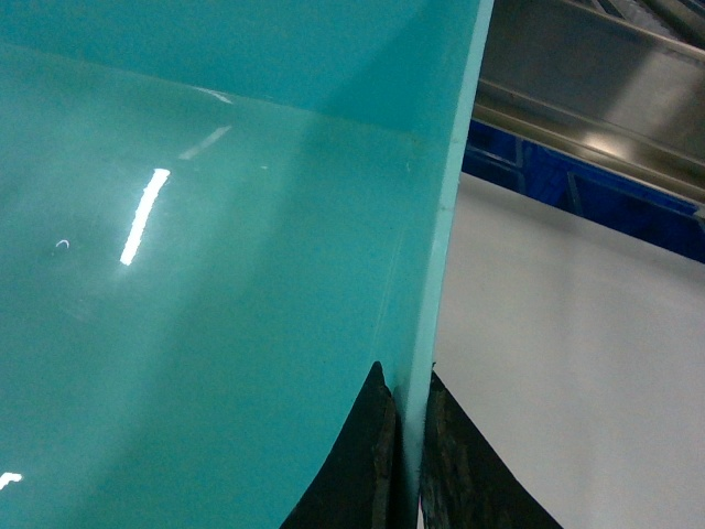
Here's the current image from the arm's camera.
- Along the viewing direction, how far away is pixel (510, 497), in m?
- I'd estimate 0.06 m.
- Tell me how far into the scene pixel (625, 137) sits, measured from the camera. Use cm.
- I'd estimate 37 cm.
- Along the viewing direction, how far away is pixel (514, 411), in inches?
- It's 12 in away.
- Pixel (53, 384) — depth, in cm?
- The camera is 18 cm from pixel (53, 384).
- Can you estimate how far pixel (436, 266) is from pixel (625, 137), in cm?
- My estimate is 36 cm.
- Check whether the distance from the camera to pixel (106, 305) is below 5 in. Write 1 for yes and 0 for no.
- 0
